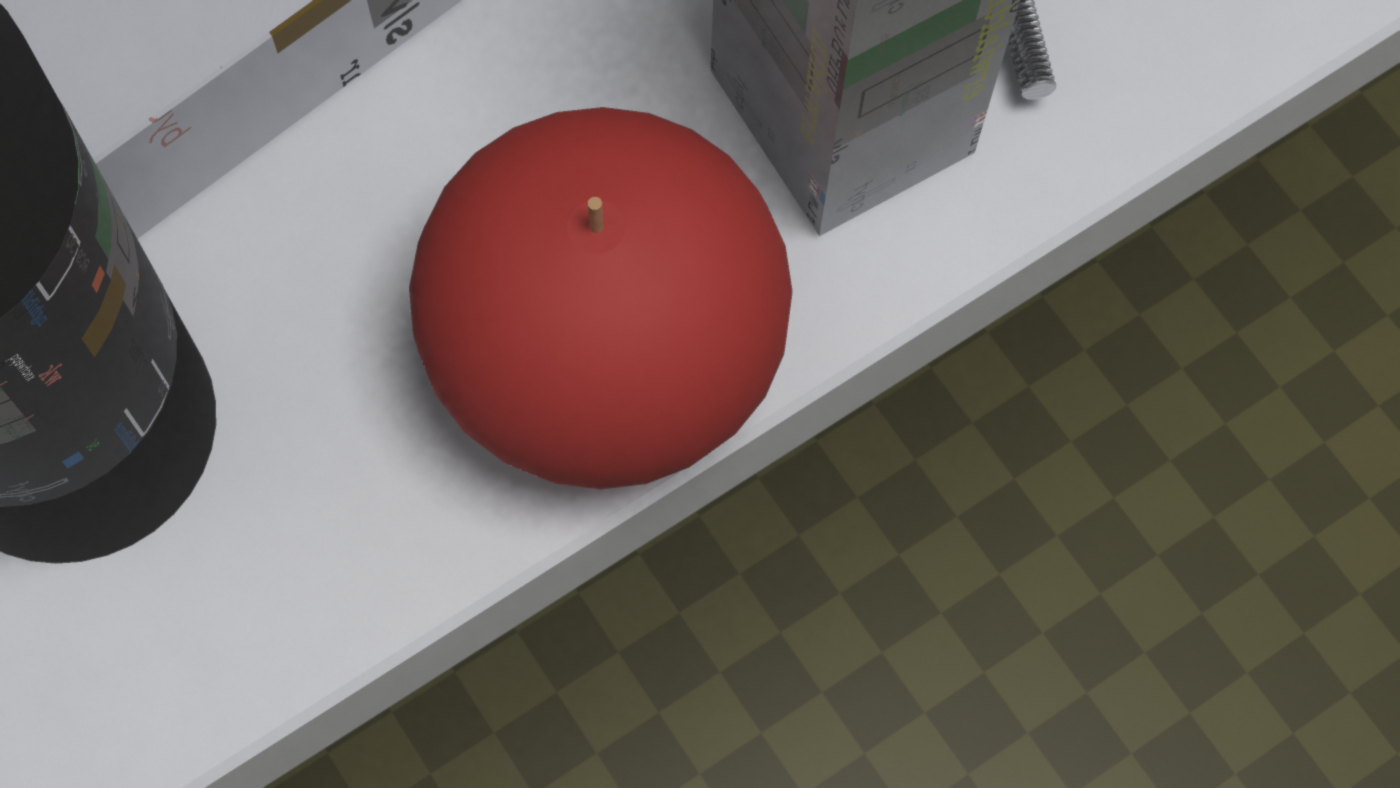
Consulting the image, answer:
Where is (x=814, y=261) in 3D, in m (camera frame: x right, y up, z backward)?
(0.025, 0.028, -0.474)

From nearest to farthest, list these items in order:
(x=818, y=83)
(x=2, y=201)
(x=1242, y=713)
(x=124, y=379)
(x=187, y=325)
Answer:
(x=2, y=201) → (x=124, y=379) → (x=818, y=83) → (x=187, y=325) → (x=1242, y=713)

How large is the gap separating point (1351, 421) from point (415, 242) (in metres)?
0.748

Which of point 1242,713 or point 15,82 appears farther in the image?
point 1242,713

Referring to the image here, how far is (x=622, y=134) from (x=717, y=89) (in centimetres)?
7.9

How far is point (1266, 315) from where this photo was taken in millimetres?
1130

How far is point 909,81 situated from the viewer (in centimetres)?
42.6

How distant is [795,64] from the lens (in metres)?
0.430

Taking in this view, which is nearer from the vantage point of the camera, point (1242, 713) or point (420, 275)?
point (420, 275)

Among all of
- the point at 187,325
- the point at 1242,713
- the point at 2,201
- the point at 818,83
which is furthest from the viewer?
the point at 1242,713

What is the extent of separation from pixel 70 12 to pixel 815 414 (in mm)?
175

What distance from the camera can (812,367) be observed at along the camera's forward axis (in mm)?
466

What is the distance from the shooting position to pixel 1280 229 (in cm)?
114.7

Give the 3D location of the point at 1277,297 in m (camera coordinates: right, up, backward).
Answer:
(0.296, 0.049, -1.134)

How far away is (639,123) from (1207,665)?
0.722m

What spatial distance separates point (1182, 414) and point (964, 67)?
706 mm

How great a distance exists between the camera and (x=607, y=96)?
487mm

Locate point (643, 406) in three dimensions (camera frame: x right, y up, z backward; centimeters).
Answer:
(-1.0, -0.2, -40.4)

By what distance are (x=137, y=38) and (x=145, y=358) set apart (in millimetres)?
81

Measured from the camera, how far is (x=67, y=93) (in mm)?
442

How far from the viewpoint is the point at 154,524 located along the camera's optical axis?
1.472 feet

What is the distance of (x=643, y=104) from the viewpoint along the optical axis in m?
0.486
